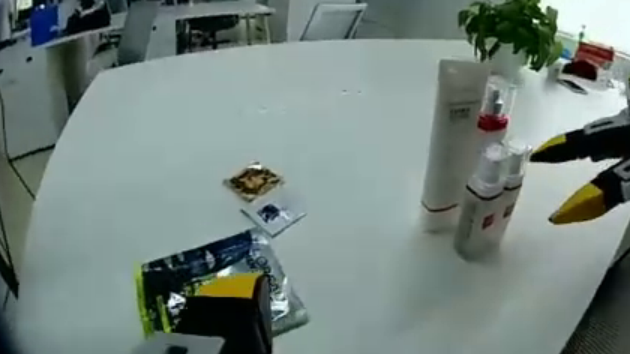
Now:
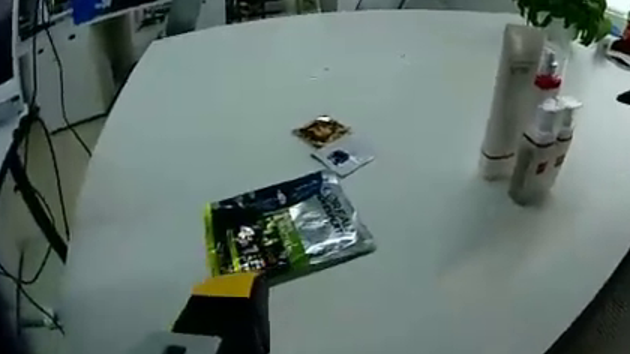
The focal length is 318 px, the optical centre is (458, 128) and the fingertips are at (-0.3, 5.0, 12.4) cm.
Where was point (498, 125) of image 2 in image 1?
[438, 174]
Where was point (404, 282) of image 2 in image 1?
out of view
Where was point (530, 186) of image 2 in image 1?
[477, 240]
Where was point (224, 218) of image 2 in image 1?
[154, 282]
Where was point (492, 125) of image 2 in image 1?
[431, 174]
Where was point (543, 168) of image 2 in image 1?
[490, 221]
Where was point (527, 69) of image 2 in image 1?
[468, 111]
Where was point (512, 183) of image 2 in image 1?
[457, 235]
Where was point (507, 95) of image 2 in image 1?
[446, 140]
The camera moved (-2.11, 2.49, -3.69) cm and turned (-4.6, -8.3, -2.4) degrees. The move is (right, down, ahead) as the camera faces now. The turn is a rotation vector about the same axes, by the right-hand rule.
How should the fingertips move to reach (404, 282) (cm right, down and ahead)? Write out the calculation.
Same point in image 1: out of view, so can't triangulate
Depth: about 24.5 cm
Right of the camera: about -4.7 cm
Down from the camera: about 13.2 cm
Offset = (right, down, depth) - fingertips = (-4.7, 13.2, 24.5) - (-0.3, 5.0, 12.4) = (-4.4, 8.2, 12.1) cm
Is that point where the fingertips would close? no
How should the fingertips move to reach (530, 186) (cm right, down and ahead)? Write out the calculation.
Same point in image 1: (477, 240)
Lens distortion: too large to triangulate
Depth: about 34.5 cm
Right of the camera: about 8.0 cm
Down from the camera: about 6.6 cm
Offset = (right, down, depth) - fingertips = (8.0, 6.6, 34.5) - (-0.3, 5.0, 12.4) = (8.3, 1.6, 22.1) cm
Is that point where the fingertips would close? no
